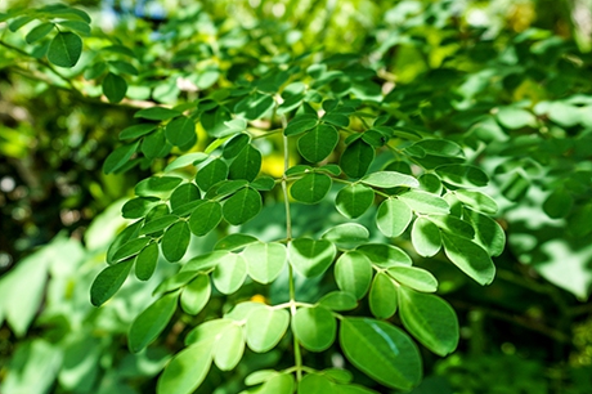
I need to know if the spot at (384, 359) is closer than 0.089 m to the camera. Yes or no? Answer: No.
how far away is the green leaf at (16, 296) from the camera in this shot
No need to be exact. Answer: 0.45 m.
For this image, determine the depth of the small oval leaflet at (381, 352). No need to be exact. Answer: 0.20 m.
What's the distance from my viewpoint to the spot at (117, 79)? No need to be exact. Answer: 0.28 m.
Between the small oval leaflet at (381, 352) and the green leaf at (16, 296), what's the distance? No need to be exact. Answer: 0.29 m.
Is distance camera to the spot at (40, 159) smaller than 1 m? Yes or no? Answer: Yes.
